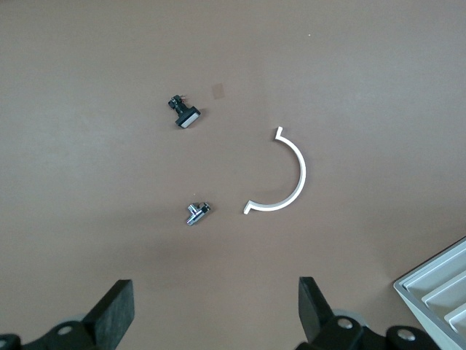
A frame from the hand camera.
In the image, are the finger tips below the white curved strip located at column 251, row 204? Yes.
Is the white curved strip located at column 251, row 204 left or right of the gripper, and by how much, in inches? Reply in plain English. The horizontal offset in the image from the tool tip to the white curved strip located at column 251, row 204 is 1.7 in right.
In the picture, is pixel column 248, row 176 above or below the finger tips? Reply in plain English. In the picture, pixel column 248, row 176 is above the finger tips.
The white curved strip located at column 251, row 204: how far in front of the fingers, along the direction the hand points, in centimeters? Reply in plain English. Projected onto the approach axis, the distance from the fingertips to the white curved strip located at column 251, row 204 comes to 43.5 cm.
